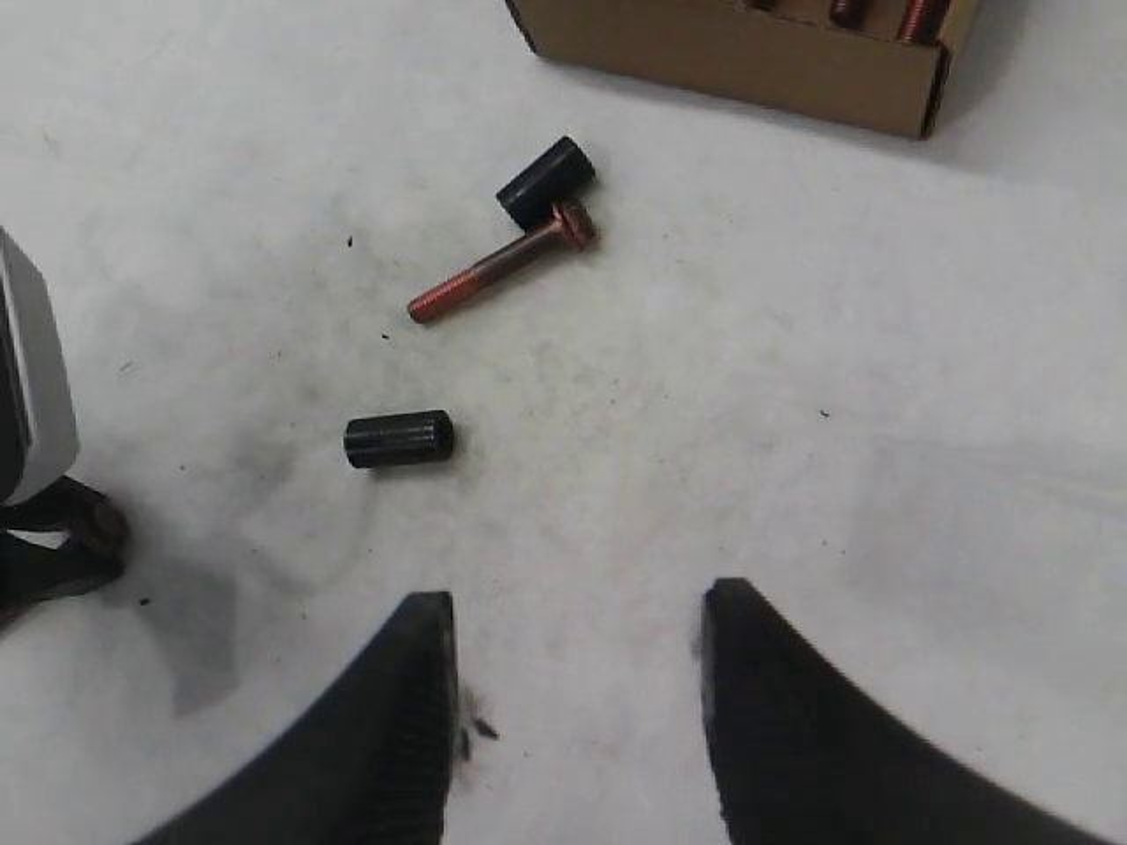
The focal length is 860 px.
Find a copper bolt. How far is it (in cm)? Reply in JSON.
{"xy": [569, 229], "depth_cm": 28.9}
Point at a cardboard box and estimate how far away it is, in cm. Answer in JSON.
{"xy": [780, 57], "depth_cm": 26.3}
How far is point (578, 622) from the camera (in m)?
0.268
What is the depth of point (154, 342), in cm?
32.2
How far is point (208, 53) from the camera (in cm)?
34.6
